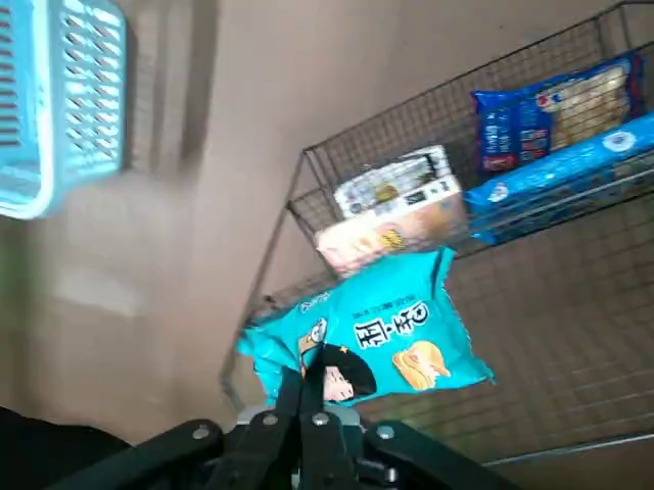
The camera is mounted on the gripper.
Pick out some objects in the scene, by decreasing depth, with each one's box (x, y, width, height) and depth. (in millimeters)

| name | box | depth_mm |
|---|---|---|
| black wire basket | [249, 1, 405, 463] | 593 |
| blue snack package | [473, 52, 172, 121] | 488 |
| light blue plastic basket | [0, 0, 127, 219] | 454 |
| blue snack package | [466, 113, 188, 131] | 371 |
| blue snack package | [261, 248, 232, 157] | 146 |

